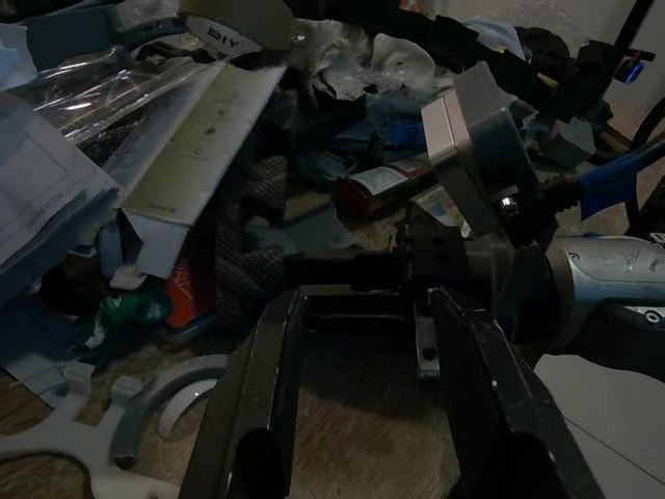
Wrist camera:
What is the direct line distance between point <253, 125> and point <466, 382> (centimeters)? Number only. 20.0
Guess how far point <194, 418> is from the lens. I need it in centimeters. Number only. 17.9
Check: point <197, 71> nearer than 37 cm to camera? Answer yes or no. Yes.
